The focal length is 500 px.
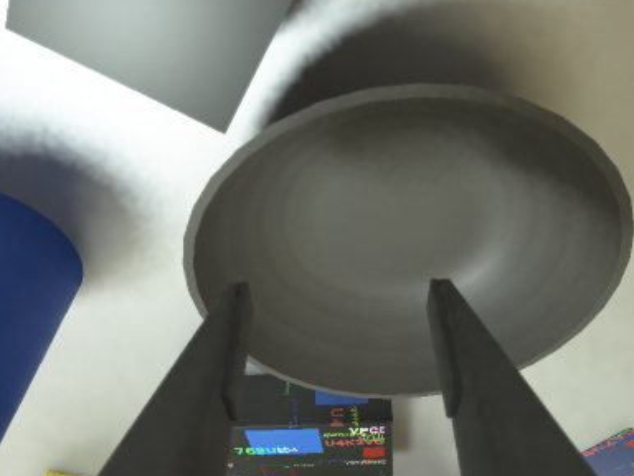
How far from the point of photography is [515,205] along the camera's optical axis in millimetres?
161

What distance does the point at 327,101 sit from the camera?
109 millimetres

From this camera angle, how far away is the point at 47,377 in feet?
0.832

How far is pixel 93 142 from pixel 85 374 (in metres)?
0.142

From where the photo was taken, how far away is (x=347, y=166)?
157 mm

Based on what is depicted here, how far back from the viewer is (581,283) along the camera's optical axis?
155mm

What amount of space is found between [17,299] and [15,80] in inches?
2.64

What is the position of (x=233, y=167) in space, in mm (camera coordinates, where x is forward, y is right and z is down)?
(122, -20, -17)

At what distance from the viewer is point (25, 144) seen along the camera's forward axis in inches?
6.31

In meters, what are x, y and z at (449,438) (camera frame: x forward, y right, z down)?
(0.288, 0.078, 0.118)

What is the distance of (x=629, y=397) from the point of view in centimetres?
25.2

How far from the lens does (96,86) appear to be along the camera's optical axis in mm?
146

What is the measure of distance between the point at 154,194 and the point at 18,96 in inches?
1.87
